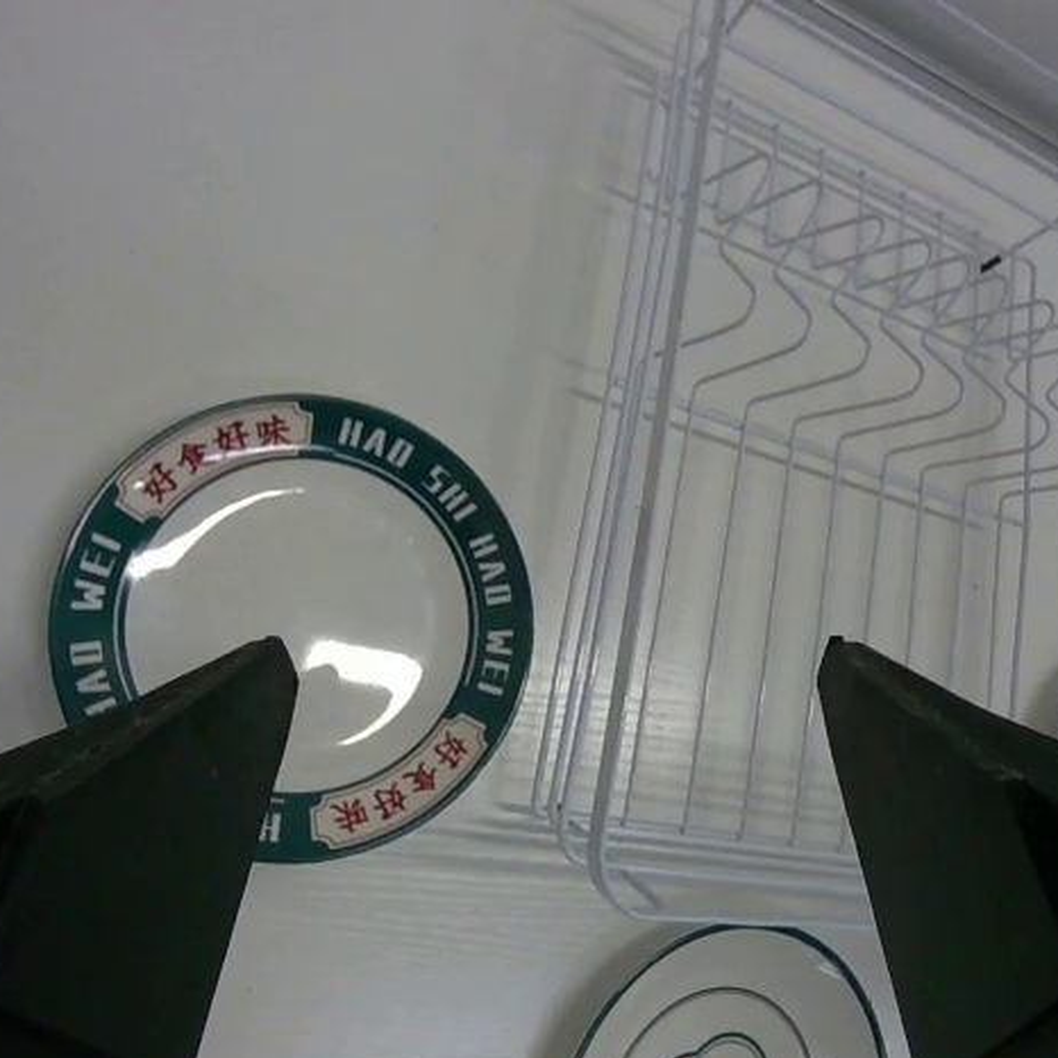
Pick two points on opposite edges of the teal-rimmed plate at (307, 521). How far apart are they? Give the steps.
True size: about 18.1 cm
Edges: (109, 479), (494, 752)
Size in pixels = sqrt((494 - 109)^2 + (752 - 479)^2) = 472 px
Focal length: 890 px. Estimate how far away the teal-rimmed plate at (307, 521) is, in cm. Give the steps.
Depth = focal length * true size / size in pixels = 890 * 18.1 / 472 = 34.1 cm
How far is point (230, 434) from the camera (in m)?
0.343
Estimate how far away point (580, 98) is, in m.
0.441
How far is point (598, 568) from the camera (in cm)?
41.7
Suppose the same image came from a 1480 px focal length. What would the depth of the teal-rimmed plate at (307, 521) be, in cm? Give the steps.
Depth = focal length * true size / size in pixels = 1480 * 18.1 / 472 = 56.8 cm
